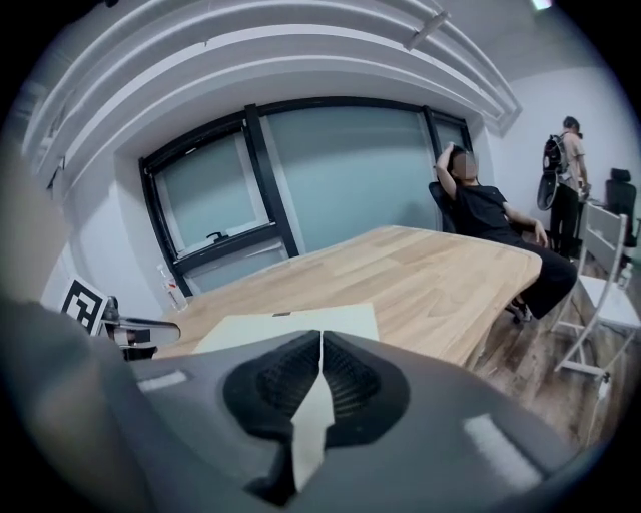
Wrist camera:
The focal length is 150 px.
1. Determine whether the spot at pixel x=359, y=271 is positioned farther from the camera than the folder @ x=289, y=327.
Yep.
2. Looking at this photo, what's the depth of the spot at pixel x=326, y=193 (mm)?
1117 millimetres.
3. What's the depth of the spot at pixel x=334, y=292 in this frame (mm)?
400 millimetres.
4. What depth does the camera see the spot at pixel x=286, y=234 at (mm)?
1012 millimetres.
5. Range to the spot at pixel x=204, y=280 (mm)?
1025 millimetres.
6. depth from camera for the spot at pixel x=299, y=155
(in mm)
994 millimetres.
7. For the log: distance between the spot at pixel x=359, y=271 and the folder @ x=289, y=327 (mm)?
297 millimetres.
